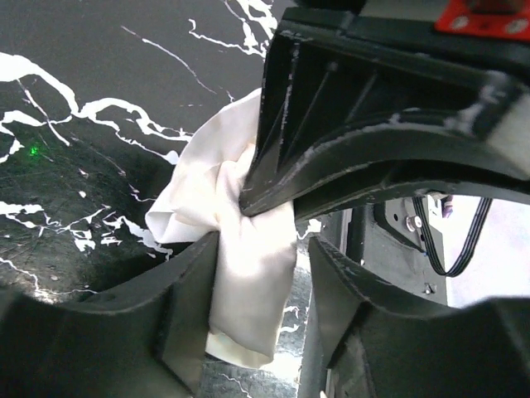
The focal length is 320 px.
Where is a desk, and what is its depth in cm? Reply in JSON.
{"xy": [84, 84], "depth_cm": 13.4}
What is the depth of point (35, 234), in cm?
10.9
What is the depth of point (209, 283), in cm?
12.9
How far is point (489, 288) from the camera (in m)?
0.353
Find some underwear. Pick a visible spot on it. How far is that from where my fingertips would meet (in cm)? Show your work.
Where the fingertips would meet: pixel (262, 244), depth: about 14.9 cm
Underwear: pixel (199, 199), depth: about 14.0 cm
Ahead = object depth - fingertip depth = 14.0 - 14.9 = -0.9 cm
Right of the fingertips: about -2.7 cm
Down from the fingertips: about -2.0 cm
Total distance = sqrt(ahead^2 + right^2 + down^2) = sqrt((-0.9)^2 + (-2.7)^2 + (-2.0)^2) = 3.5 cm
